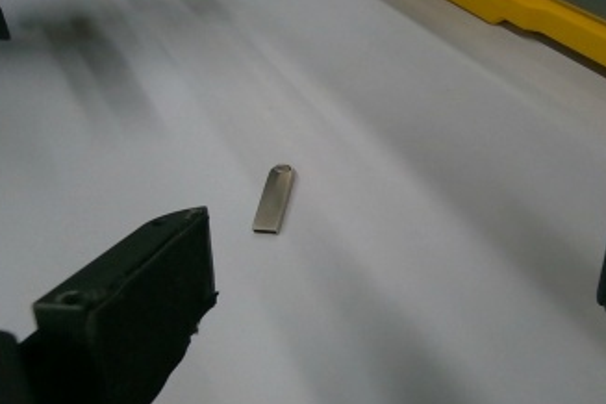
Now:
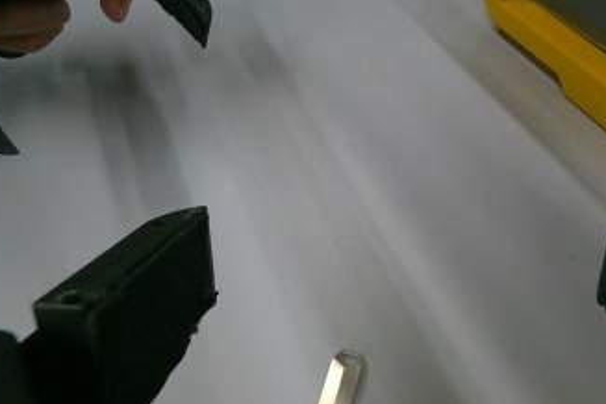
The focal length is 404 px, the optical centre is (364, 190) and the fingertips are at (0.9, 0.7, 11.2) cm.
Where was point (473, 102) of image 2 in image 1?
[373, 9]
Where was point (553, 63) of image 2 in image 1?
out of view
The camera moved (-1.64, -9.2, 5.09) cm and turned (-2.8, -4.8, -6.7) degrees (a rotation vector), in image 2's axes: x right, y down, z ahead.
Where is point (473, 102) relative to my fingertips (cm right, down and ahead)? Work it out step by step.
In image 1: (373, 9)
Lens distortion: small
Without the rotation = (373, 9) rotated by (2.8, 4.8, 6.7) degrees = (431, -12)
Shift in y = -12 − 102 = -114 px
Pixels from centre = -12 − 190 = -202 px
Depth = (focal length × move down − pixels from centre × move ahead) ÷ shift = (404 × (-9.2) − (-202) × 5.09) ÷ (-114) = (-3716.8 − (-1028.18)) ÷ (-114) = -2688.62 ÷ (-114) = 23.6 cm
Right of the camera = (x − centre x) × depth ÷ focal length = (473 − 364) × 23.6 ÷ 404 = 6.4 cm
Down from the camera = (y − centre y) × depth ÷ focal length = (102 − 190) × 23.6 ÷ 404 = -5.1 cm
From the fingertips = (right, down, depth) − fingertips = (6.4, -5.1, 23.6) − (0.9, 0.7, 11.2) = (5.5, -5.8, 12.4) cm
Between the fingers? no
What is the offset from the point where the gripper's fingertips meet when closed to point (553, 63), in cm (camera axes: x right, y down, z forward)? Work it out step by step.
In image 1: out of view, so can't triangulate
Depth ≈ 22.0 cm
Right of the camera = (x − centre x) × depth ÷ focal length = (553 − 364) × 22.0 ÷ 404 = 10.3 cm
Down from the camera = (y − centre y) × depth ÷ focal length = (63 − 190) × 22.0 ÷ 404 = -6.9 cm
From the fingertips = (right, down, depth) − fingertips = (10.3, -6.9, 22.0) − (0.9, 0.7, 11.2) = (9.4, -7.6, 10.8) cm
Between the fingers? no
